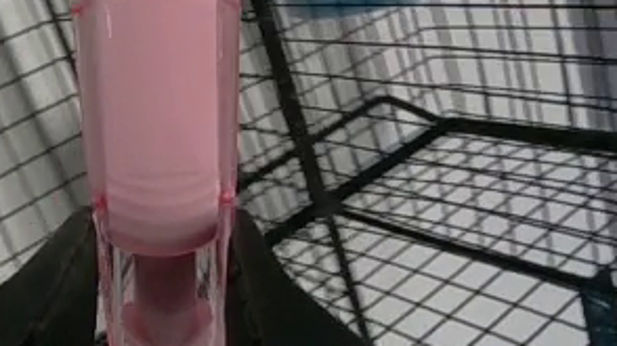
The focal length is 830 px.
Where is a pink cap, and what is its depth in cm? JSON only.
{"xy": [158, 17], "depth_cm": 13.2}
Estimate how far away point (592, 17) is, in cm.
45.8
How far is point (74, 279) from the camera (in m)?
0.11
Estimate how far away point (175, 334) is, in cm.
14.4
